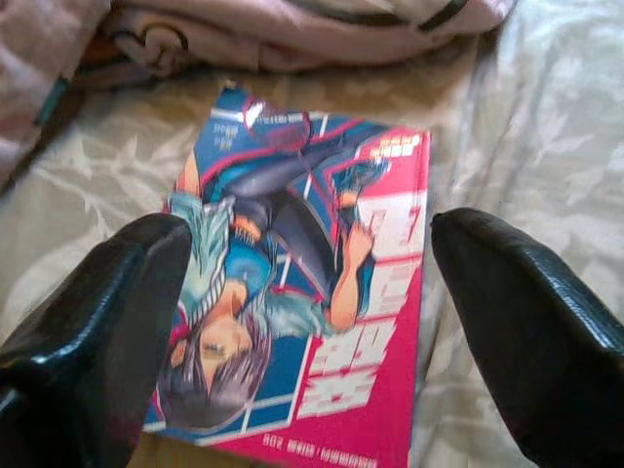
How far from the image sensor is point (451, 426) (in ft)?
0.517

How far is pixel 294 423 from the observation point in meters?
0.151

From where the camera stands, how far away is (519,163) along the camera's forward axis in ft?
0.771

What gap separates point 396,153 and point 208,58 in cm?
13.7

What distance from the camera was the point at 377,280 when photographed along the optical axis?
0.183 metres

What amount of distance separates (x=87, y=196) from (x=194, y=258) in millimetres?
81

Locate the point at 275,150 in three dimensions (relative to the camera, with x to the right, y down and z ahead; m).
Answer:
(-0.020, -0.046, 0.223)

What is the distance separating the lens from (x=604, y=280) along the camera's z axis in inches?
7.59

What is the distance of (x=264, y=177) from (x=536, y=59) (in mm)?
235

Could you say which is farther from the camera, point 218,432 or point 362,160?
point 362,160

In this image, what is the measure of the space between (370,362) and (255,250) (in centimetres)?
7.4

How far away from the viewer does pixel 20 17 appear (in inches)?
8.08

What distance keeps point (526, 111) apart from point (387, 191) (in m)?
0.131

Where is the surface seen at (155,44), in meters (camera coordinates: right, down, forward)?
(-0.096, -0.116, 0.239)

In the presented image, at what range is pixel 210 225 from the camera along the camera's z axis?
194 mm

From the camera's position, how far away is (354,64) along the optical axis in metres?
0.269

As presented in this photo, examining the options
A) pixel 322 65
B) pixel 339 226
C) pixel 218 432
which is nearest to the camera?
pixel 218 432

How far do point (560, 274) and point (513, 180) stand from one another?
18.3cm

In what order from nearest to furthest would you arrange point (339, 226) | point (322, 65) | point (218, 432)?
point (218, 432) → point (339, 226) → point (322, 65)

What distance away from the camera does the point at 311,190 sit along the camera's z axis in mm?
210

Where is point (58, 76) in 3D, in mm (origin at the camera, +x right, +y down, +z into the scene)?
(-143, -88, 219)

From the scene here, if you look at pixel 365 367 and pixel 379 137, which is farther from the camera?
pixel 379 137
